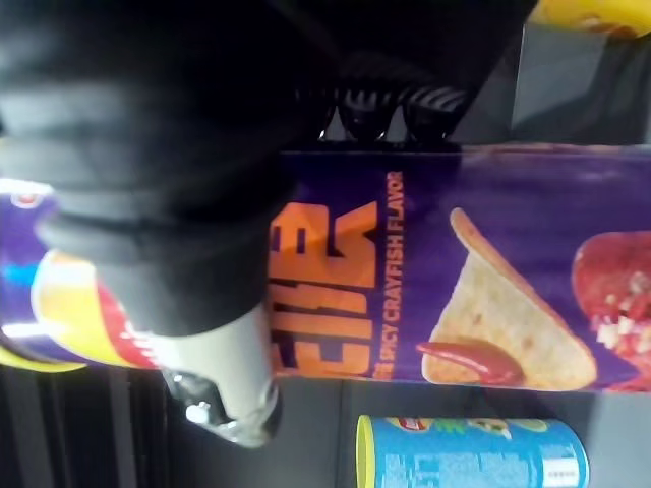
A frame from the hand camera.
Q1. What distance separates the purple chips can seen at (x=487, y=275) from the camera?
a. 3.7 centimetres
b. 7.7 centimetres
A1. b.

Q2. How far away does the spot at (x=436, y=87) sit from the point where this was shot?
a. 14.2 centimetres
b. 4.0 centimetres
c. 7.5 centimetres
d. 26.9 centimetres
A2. c.

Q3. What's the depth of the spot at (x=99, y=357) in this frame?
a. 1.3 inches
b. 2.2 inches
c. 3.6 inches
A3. c.

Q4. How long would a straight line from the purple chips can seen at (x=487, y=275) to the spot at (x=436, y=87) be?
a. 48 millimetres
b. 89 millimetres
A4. a.

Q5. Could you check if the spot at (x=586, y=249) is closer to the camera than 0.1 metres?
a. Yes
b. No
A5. a.

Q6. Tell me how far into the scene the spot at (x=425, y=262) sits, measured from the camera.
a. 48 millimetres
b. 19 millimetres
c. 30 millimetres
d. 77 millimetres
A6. d.

